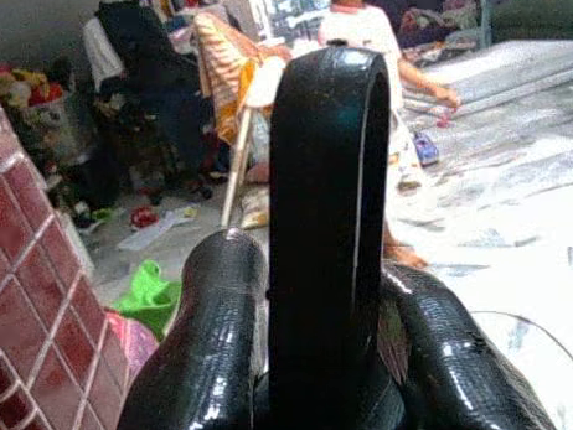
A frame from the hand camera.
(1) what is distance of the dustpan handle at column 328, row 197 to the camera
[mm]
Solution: 62 millimeters
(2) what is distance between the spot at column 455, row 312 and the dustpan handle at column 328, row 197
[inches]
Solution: 1.0 inches
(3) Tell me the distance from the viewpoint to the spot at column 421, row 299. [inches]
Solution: 2.8 inches
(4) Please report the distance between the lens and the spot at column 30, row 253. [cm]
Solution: 32.9 centimeters
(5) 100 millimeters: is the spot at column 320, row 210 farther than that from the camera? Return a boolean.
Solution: False
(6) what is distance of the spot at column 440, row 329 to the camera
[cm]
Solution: 6.5 centimeters
